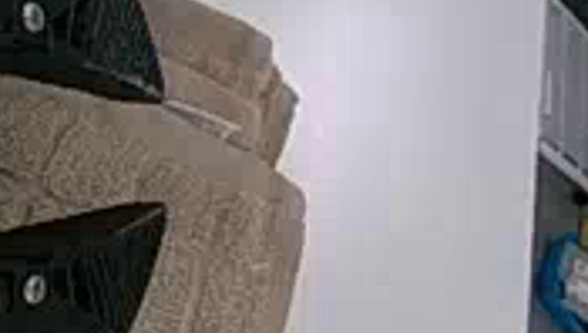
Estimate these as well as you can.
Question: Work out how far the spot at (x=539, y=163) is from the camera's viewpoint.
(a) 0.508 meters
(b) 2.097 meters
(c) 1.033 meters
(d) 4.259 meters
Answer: (b)

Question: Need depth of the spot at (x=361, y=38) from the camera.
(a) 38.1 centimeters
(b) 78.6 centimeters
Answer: (a)

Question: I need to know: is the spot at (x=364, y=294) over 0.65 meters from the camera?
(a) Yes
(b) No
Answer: (b)

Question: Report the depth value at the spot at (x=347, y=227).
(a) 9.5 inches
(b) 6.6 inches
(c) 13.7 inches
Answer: (c)

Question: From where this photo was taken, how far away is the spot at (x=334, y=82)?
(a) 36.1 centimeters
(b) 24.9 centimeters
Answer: (a)

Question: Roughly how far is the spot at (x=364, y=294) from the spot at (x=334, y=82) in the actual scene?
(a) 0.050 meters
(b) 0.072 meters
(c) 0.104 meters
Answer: (c)

